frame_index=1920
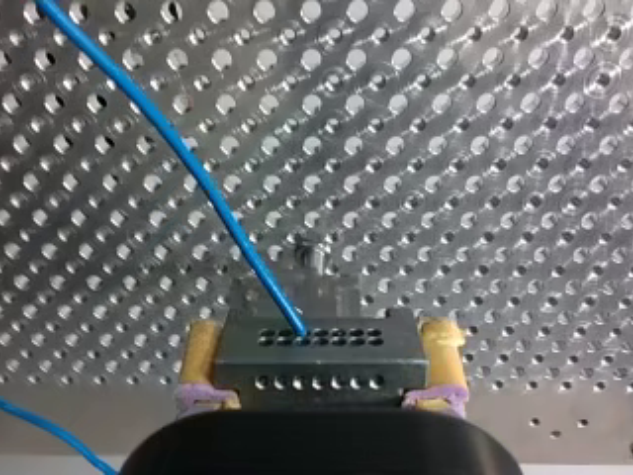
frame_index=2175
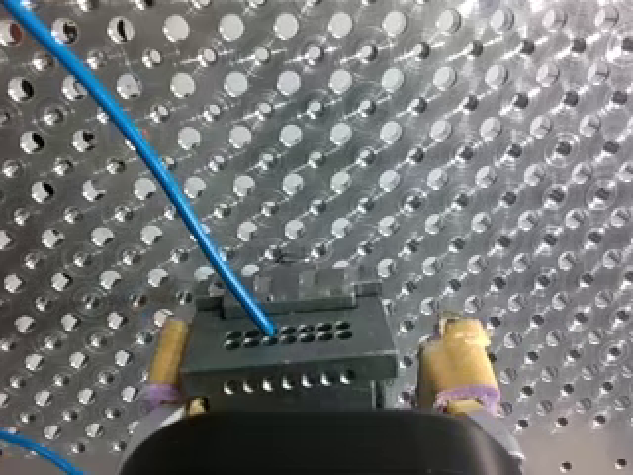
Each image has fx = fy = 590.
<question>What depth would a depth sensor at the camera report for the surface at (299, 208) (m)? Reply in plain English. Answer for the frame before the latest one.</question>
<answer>Close to 0.302 m.</answer>
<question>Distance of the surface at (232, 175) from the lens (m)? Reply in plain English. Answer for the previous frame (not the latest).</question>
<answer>It's roughly 0.296 m from the lens.</answer>
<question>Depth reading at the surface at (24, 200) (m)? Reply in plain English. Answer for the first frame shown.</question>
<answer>It's about 0.306 m away.</answer>
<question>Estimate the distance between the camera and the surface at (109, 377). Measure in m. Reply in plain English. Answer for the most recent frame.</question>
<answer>It's about 0.275 m away.</answer>
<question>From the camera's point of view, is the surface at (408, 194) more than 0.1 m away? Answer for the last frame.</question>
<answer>Yes</answer>
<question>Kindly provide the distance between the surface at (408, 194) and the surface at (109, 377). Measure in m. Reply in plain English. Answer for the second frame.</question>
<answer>~0.160 m</answer>
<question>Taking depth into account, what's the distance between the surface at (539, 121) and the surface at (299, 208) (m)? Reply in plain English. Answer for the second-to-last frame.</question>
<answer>I'd say 0.121 m.</answer>
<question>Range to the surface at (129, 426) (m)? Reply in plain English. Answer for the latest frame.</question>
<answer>Estimated at 0.284 m.</answer>
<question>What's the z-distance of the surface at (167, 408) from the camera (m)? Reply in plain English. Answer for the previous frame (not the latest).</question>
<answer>The surface at (167, 408) sits about 0.369 m away.</answer>
